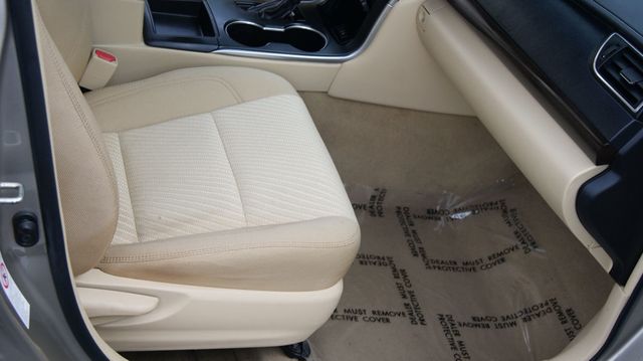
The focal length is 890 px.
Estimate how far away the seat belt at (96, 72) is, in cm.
153.4
